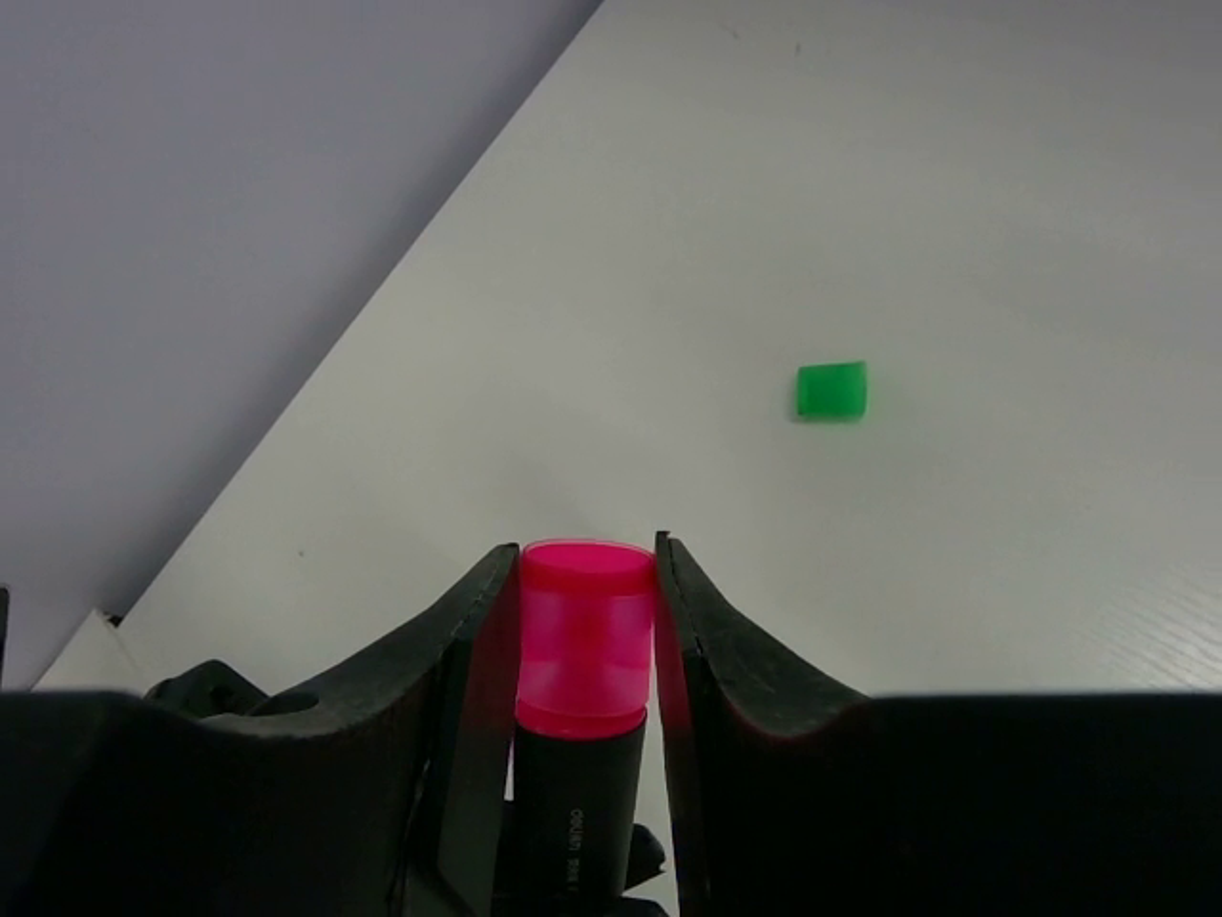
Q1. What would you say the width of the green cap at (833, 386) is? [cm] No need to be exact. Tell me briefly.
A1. About 3 cm, judging by the image.

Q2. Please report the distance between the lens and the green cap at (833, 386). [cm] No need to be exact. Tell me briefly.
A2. Estimated at 35 cm.

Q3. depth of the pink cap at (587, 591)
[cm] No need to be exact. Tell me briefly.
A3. The camera is 14 cm from the pink cap at (587, 591).

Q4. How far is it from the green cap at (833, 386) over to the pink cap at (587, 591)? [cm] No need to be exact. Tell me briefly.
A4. Roughly 24 cm in a straight line.

